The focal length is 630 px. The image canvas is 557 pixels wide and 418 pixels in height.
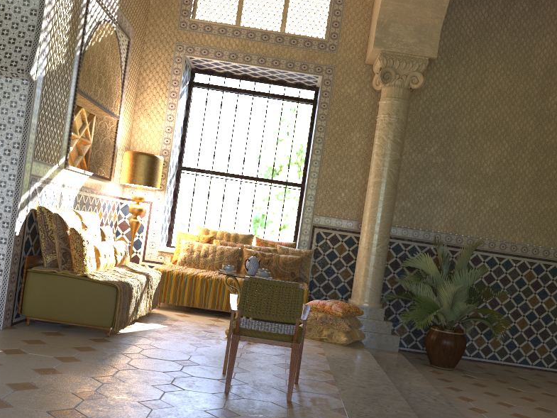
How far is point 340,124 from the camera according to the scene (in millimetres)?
12933

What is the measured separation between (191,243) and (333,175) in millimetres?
3211

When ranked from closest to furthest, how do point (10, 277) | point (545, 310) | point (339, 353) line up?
1. point (10, 277)
2. point (339, 353)
3. point (545, 310)

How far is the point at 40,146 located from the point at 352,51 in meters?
6.94

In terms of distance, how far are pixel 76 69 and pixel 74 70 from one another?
0.18 feet

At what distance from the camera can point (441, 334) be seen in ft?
36.9

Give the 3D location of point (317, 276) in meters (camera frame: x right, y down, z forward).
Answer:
(0.80, 1.38, 12.81)

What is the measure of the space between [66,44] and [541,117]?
9.26 metres

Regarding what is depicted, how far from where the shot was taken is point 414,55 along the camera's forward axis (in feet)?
39.1

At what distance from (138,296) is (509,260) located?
25.3ft

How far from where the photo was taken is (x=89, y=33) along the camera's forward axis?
9.73m

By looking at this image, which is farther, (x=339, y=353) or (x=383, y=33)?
(x=383, y=33)

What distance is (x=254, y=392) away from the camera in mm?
6488

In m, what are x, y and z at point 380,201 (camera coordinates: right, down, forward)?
(1.95, -0.15, 11.94)

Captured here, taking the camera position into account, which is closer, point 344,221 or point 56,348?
point 56,348

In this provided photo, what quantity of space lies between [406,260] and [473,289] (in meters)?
2.05

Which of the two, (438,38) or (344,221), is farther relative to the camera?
(344,221)

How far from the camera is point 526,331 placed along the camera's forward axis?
502 inches

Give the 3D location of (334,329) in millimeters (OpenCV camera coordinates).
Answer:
(939, 2020, 10397)

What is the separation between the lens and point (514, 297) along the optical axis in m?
12.8

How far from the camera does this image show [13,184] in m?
7.88

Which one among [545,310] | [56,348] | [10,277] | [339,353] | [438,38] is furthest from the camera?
[545,310]

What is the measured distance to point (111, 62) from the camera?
1095cm
